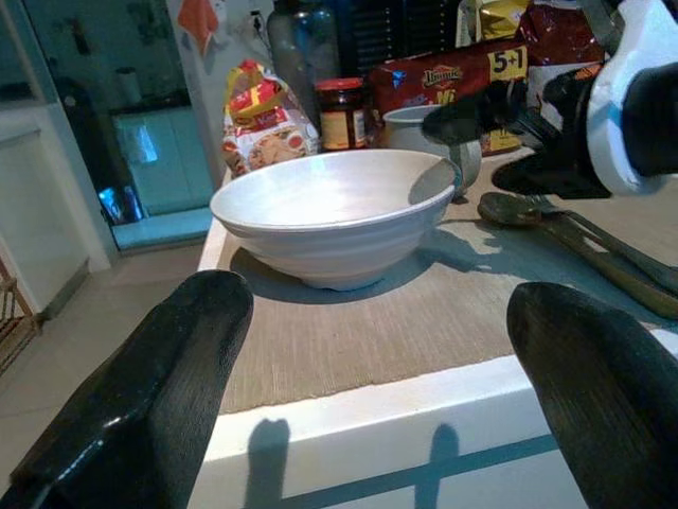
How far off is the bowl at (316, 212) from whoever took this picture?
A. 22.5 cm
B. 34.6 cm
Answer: B
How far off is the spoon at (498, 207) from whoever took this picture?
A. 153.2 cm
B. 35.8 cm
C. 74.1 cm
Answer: B
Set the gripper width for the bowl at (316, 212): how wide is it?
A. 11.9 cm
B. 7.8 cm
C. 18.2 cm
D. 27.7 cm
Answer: A
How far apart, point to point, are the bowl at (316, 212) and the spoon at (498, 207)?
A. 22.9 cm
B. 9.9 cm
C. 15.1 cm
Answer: C
